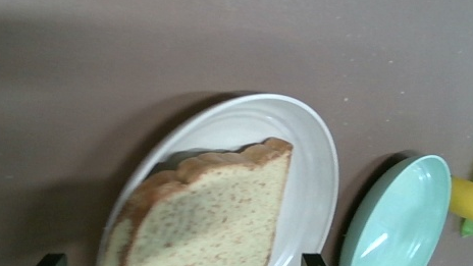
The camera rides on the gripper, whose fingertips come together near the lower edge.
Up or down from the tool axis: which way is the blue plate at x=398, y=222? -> Shift down.
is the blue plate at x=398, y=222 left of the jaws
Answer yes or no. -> No.
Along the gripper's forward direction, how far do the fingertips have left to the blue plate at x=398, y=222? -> That'd be 11.3 inches.
